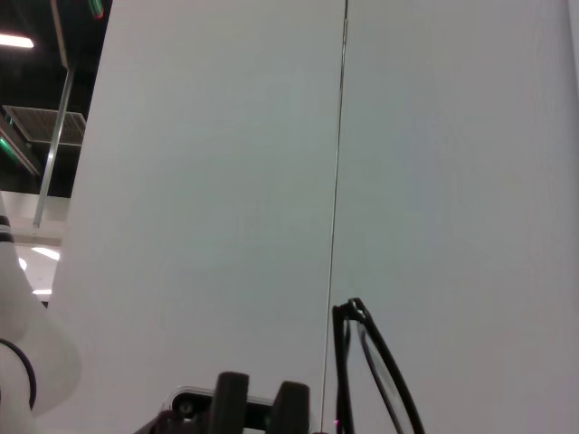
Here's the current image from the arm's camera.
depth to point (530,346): 77.5 centimeters
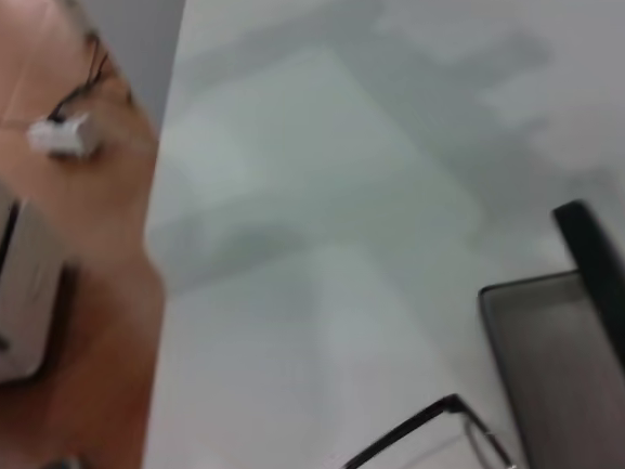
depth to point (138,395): 128.8 centimeters
